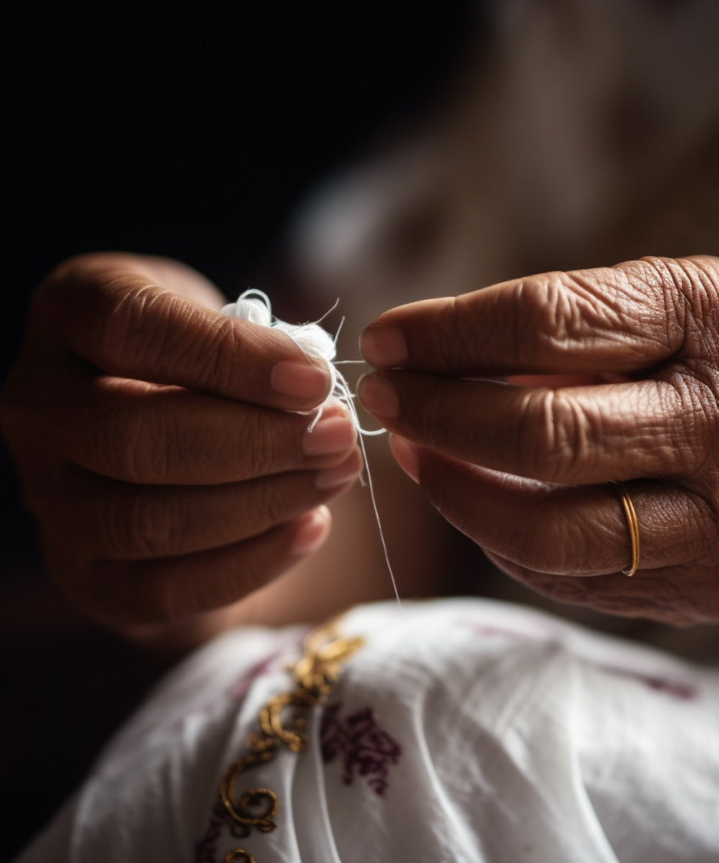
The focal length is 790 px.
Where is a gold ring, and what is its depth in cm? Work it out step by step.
Location: (632, 529)
Opposite edges: (623, 482), (634, 572)
Size in the image = √((634 - 623)² + (572 - 482)²) = 91 px
Actual size ≈ 2.0 cm
Distance from the camera = focal length × actual size / size in the image = 790 × 2.0 / 91 = 17.4 cm
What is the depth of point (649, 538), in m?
0.177
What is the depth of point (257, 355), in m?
0.183
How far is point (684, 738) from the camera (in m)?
0.203
